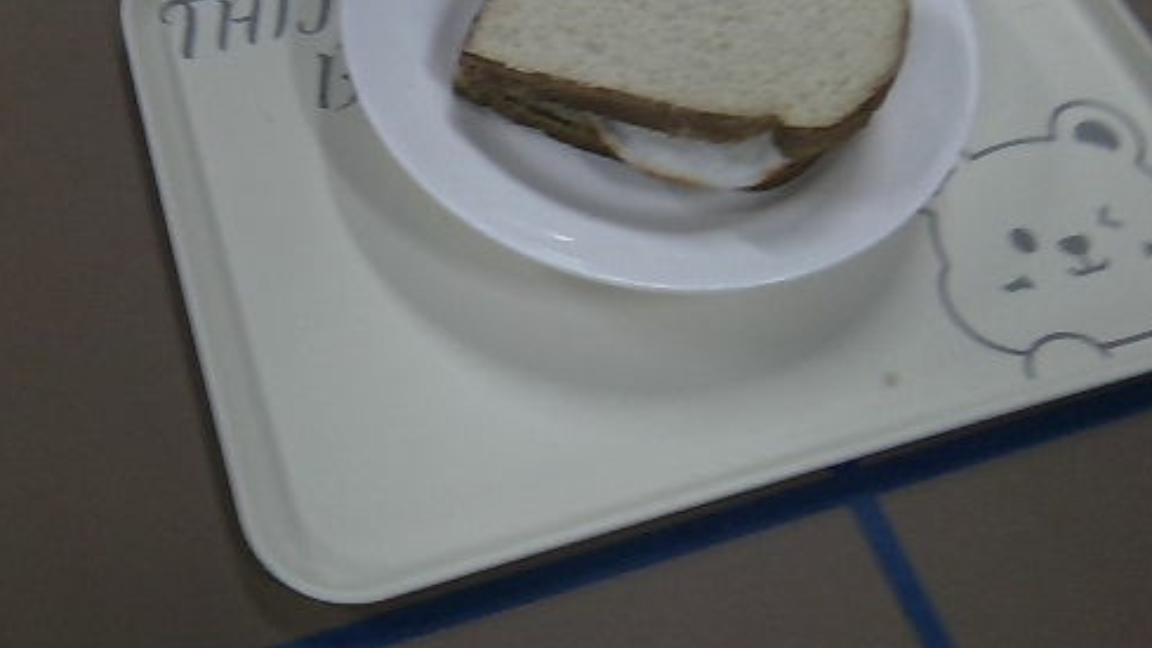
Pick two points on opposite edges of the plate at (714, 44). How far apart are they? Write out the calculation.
Real size ≈ 22.3 cm
Edges: (345, 44), (974, 44)
Size in pixels = 974 - 345 = 629 px
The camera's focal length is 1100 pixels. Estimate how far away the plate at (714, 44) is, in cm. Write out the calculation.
Distance from the camera = focal length · real size / size in pixels = 1100 · 22.3 / 629 = 39.0 cm
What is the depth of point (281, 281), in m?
0.380
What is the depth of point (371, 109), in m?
0.382
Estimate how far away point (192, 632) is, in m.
0.335
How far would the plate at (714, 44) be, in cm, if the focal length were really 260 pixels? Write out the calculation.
Distance from the camera = focal length · real size / size in pixels = 260 · 22.3 / 629 = 9.2 cm
